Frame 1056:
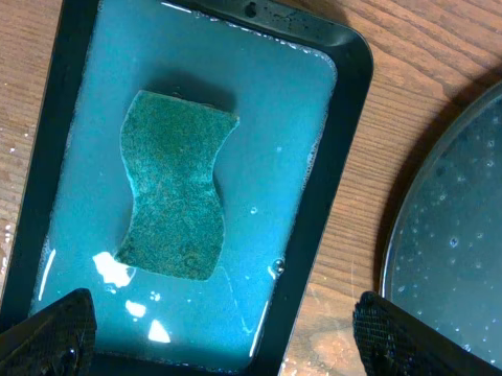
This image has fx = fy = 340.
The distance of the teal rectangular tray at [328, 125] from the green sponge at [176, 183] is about 11.9 cm.
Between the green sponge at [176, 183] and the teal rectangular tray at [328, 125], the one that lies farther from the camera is the teal rectangular tray.
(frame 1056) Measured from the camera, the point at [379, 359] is 8.6 cm away.
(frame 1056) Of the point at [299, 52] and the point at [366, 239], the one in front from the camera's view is the point at [299, 52].
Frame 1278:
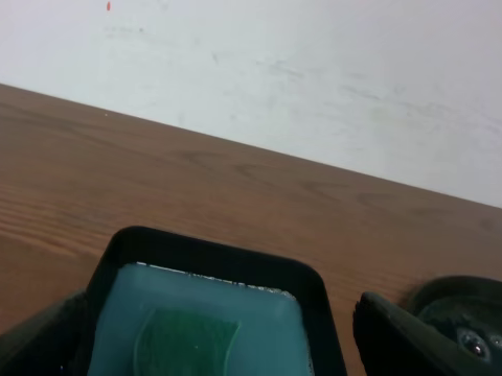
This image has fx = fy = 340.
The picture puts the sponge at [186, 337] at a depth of 25.6 cm.
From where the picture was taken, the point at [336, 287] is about 36.9 cm away.
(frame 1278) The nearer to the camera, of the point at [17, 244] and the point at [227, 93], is the point at [17, 244].
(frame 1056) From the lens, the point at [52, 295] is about 23.4 cm away.
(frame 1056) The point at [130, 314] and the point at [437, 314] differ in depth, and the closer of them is the point at [130, 314].
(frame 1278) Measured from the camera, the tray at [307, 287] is 31.2 cm away.
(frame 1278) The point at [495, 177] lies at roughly 68.3 cm from the camera.
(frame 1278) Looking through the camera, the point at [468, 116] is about 61.3 cm away.
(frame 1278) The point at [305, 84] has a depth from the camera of 56.4 cm.
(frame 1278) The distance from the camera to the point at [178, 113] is 57.5 cm.
